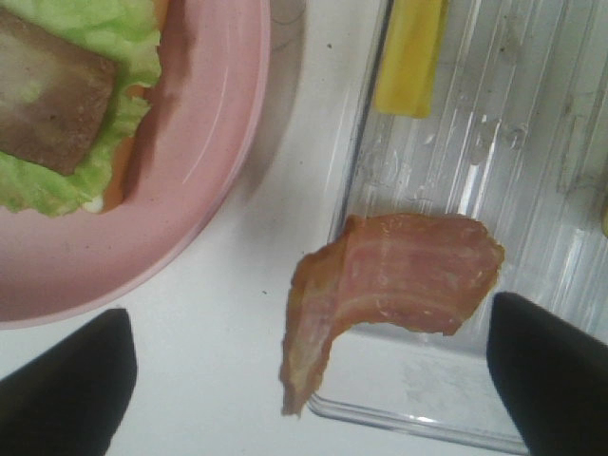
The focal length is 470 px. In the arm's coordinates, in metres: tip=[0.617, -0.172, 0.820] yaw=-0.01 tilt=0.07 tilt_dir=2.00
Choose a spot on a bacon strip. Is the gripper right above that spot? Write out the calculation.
Bacon strip: pixel (412, 271)
Spot straight below the gripper: (304, 333)
Error right in the picture ≈ 0.041 m
Error up in the picture ≈ -0.010 m (measured parallel to the ground, though from here the point appears above the landing spot)
Picture right, in the arm's axes = (cos(yaw), sin(yaw)) = (cos(-0.01), sin(-0.01)) = (1.000, -0.010)
Picture up, in the arm's axes = (-sin(yaw), cos(yaw)) = (0.010, 1.000)
Move = error right · picture right + error up · picture up = 0.041 · (1.000, -0.010) + (-0.010) · (0.010, 1.000) = (0.041, -0.010) m
Goal = tip + move = (0.617, -0.172) + (0.041, -0.010) = (0.658, -0.182) m
Length of the move = √(0.041² + (-0.010)²) = 0.042 m
Lined up (within 0.02 m)? 0.042 ≥ 0.02, so no
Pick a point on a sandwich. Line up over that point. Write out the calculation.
Sandwich: pixel (81, 61)
Spot straight below the gripper: (304, 333)
Error right in the picture ≈ -0.075 m
Error up in the picture ≈ 0.064 m
Picture right, in the arm's axes = (cos(yaw), sin(yaw)) = (cos(-0.01), sin(-0.01)) = (1.000, -0.010)
Picture up, in the arm's axes = (-sin(yaw), cos(yaw)) = (0.010, 1.000)
Move = error right · picture right + error up · picture up = -0.075 · (1.000, -0.010) + 0.064 · (0.010, 1.000) = (-0.074, 0.065) m
Goal = tip + move = (0.617, -0.172) + (-0.074, 0.065) = (0.543, -0.107) m
Length of the move = √((-0.074)² + 0.065²) = 0.098 m
Lined up already (within 0.02 m)? 0.098 ≥ 0.02, so no
